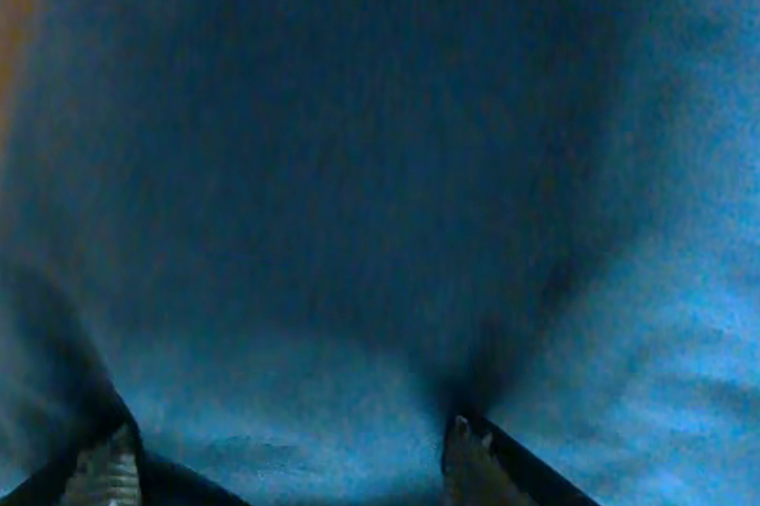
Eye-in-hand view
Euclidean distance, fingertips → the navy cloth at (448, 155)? 5.3 centimeters
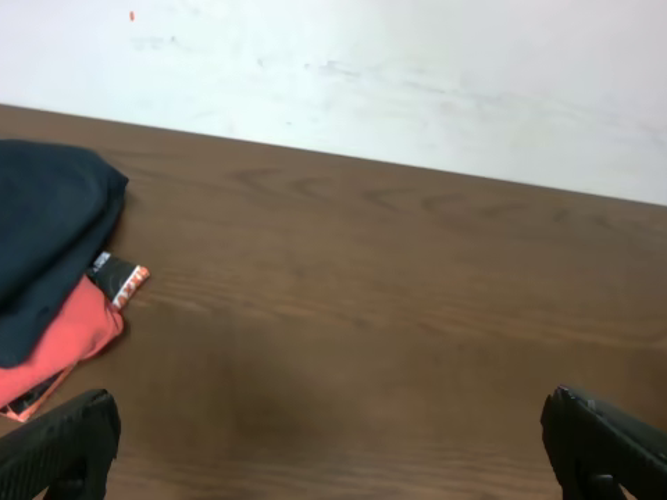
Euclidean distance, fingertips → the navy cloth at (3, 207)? 42.2 centimeters
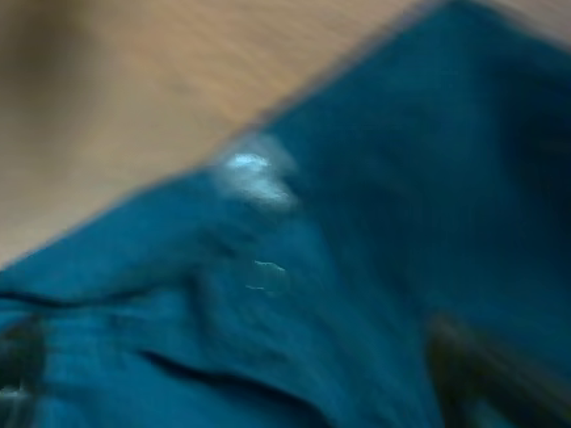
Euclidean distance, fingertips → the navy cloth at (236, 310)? 16.7 centimeters
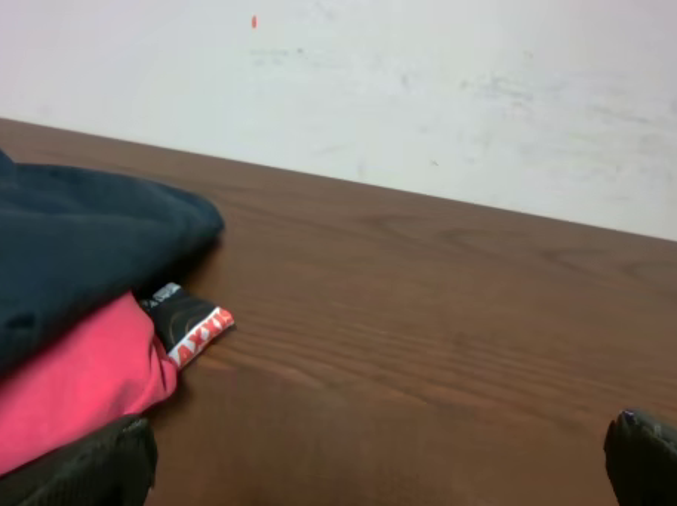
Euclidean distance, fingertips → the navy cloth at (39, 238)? 22.2 centimeters
